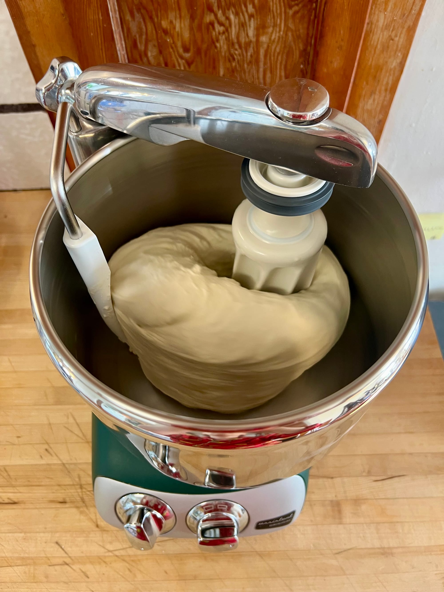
Based on this photo, what's the distance between the black rubber gasket ring at <280, 200> and point <394, 132>? Reply in plain English. -> It's about 22.9 centimetres.
What's the distance from my viewpoint to the white plastic scraper? Reply in plain English. -> Somewhere near 44.2 centimetres.
Point <44, 242> from point <237, 342>, distance? Reply in plain English. -> Approximately 15.0 centimetres.
Where along the depth axis is the black rubber gasket ring, counting from the camera? Reply in plain English. -> Around 41.4 centimetres.
Can you tell how far the kneaded dough is from the camera? Reply in plain English. -> 46.0 centimetres.
Depth of point <394, 132> from the viewer? Reply in plain English. -> Point <394, 132> sits about 58.8 centimetres away.
What distance separates the cream colored plastic part at <278, 235> from the camera? Reply in plain English. -> Roughly 45.3 centimetres from the viewpoint.
At what distance from the camera does point <230, 407> appear? Reply in plain English. -> About 49.9 centimetres from the camera.
